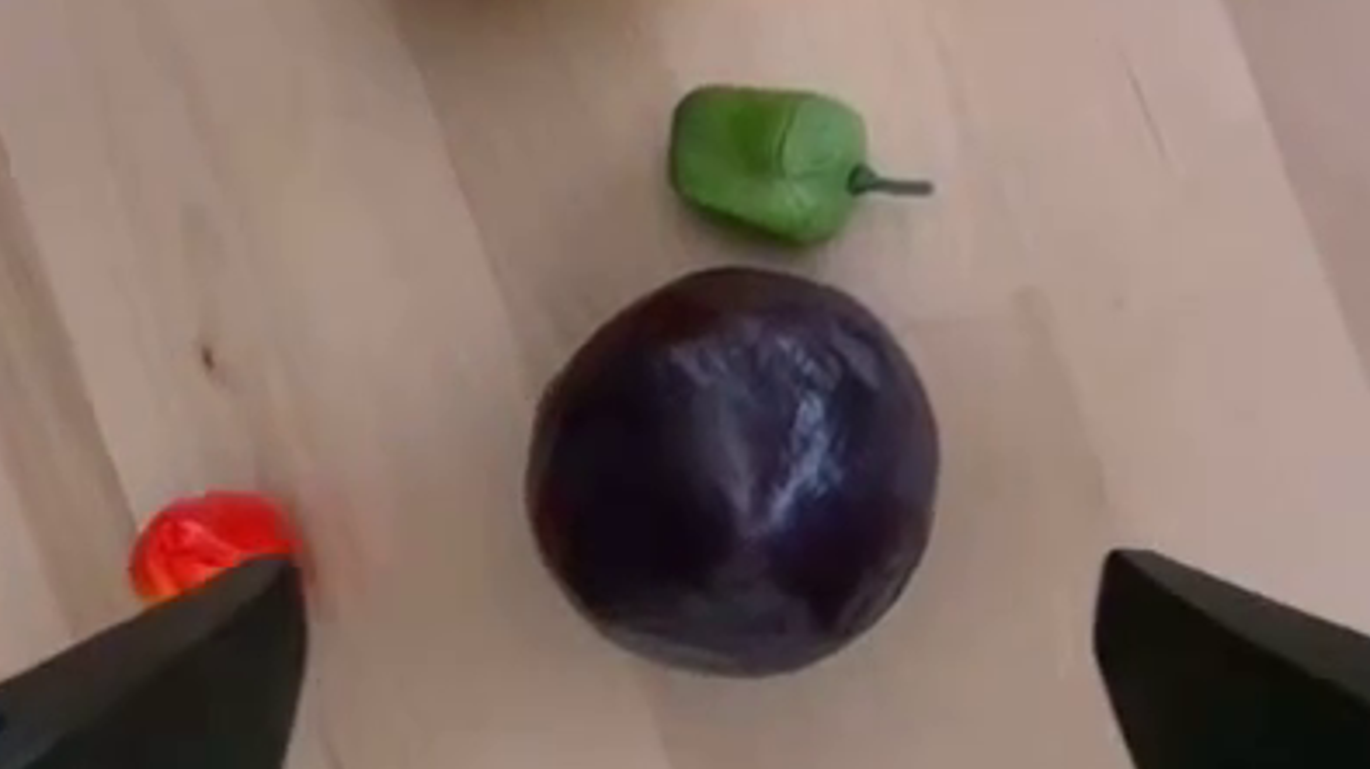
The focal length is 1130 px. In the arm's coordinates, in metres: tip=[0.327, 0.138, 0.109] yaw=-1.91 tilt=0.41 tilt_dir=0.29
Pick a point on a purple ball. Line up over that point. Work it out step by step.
Purple ball: pixel (735, 468)
Going straight down, the gripper lands at: (762, 535)
Gap right in the image ≈ -0.004 m
Gap up in the image ≈ 0.010 m
Image right, in the arm's axes = (cos(yaw), sin(yaw)) = (cos(-1.91), sin(-1.91)) = (-0.333, -0.943)
Image up, in the arm's axes = (-sin(yaw), cos(yaw)) = (0.943, -0.333)
Move = gap right * image right + gap up * image up = -0.004 * (-0.333, -0.943) + 0.010 * (0.943, -0.333) = (0.011, 0.000) m
Goal = tip + move = (0.327, 0.138) + (0.011, 0.000) = (0.338, 0.138) m
Length of the move = sqrt(0.011^2 + 0.000^2) = 0.011 m
Lined up before the move (within 0.02 m)? 0.011 < 0.02, so yes
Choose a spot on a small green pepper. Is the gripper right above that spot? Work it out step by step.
Small green pepper: pixel (777, 161)
Going straight down, the gripper lands at: (762, 535)
Gap right in the image ≈ -0.001 m
Gap up in the image ≈ 0.059 m
Image right, in the arm's axes = (cos(yaw), sin(yaw)) = (cos(-1.91), sin(-1.91)) = (-0.333, -0.943)
Image up, in the arm's axes = (-sin(yaw), cos(yaw)) = (0.943, -0.333)
Move = gap right * image right + gap up * image up = -0.001 * (-0.333, -0.943) + 0.059 * (0.943, -0.333) = (0.056, -0.019) m
Goal = tip + move = (0.327, 0.138) + (0.056, -0.019) = (0.383, 0.119) m
Length of the move = sqrt(0.056^2 + (-0.019)^2) = 0.059 m
Lined up (within 0.02 m)? 0.059 >= 0.02, so no
